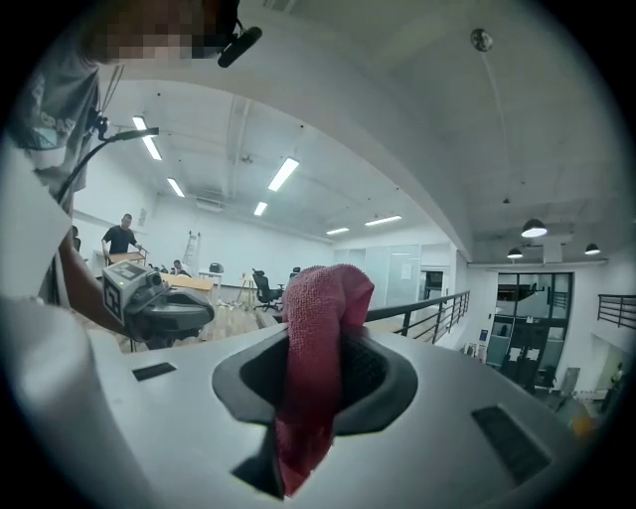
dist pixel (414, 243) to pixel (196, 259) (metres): 7.840
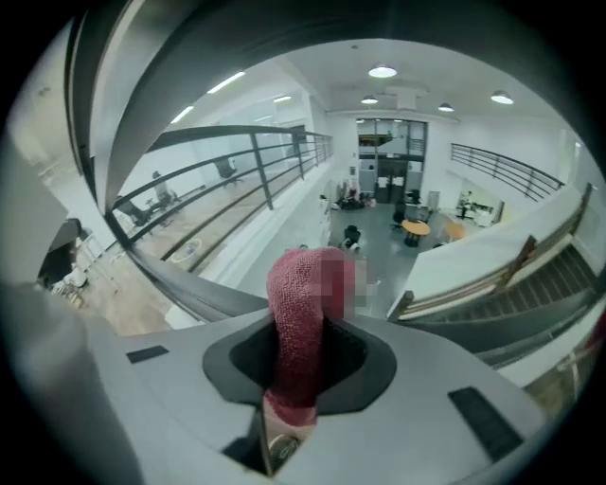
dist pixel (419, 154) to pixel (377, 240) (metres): 5.339
